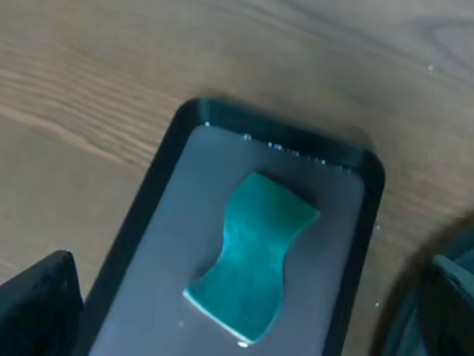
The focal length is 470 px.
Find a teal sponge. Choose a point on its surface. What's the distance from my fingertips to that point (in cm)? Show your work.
Where the fingertips would meet: at (243, 277), depth ≈ 9.5 cm
Teal sponge: at (251, 253), depth ≈ 36.7 cm
Forward = object depth − fingertip depth = 36.7 − 9.5 = 27.2 cm
Right of the fingertips ≈ 0.4 cm
Down from the fingertips ≈ 7.7 cm
Straight-line distance = √(forward² + right² + down²) = √(27.2² + 0.4² + 7.7²) = 28.3 cm
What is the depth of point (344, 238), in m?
0.40
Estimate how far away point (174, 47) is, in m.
0.49
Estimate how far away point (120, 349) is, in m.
0.36
